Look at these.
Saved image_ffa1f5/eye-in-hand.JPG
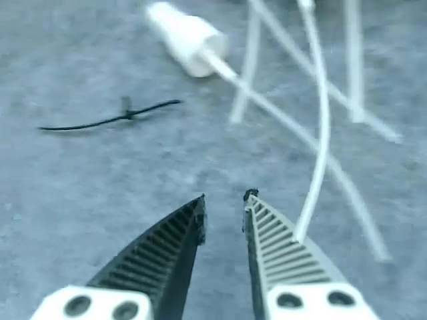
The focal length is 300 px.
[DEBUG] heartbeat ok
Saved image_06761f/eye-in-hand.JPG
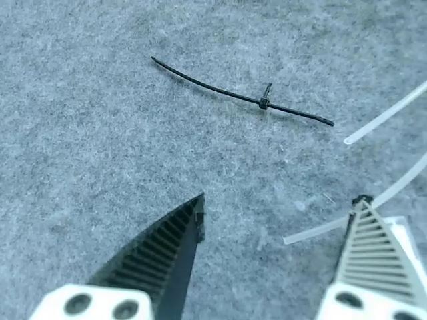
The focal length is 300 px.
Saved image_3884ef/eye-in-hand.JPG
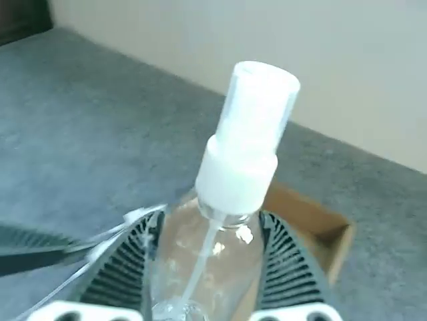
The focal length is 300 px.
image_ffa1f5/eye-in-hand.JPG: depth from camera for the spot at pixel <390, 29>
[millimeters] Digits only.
120
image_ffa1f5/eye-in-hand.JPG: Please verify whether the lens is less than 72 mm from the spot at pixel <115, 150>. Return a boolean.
false
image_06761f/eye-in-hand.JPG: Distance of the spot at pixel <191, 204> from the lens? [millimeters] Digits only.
124
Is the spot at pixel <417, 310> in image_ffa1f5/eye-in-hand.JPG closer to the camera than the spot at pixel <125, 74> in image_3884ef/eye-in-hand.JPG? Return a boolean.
true
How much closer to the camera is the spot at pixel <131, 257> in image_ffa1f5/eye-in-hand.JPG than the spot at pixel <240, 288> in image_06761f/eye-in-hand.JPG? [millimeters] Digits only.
41
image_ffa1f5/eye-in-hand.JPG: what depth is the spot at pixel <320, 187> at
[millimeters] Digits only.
127
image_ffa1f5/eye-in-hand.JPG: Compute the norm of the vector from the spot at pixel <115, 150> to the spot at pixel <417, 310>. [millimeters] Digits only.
158
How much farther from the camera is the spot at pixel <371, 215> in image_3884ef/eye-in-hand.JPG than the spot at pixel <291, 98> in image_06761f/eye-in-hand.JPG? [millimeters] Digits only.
200
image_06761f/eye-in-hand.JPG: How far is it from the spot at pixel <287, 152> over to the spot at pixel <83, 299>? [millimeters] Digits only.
103
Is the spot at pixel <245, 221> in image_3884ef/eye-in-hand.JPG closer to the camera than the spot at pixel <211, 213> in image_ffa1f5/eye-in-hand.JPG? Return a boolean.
true
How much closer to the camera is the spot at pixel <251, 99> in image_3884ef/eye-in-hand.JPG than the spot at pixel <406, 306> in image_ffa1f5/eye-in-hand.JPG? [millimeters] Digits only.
24
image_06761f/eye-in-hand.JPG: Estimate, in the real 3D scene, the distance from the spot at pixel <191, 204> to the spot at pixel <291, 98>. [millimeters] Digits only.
73
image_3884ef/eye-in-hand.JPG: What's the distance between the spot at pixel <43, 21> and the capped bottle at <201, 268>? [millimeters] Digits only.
727
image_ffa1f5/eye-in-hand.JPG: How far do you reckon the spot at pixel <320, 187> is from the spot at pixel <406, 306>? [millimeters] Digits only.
53
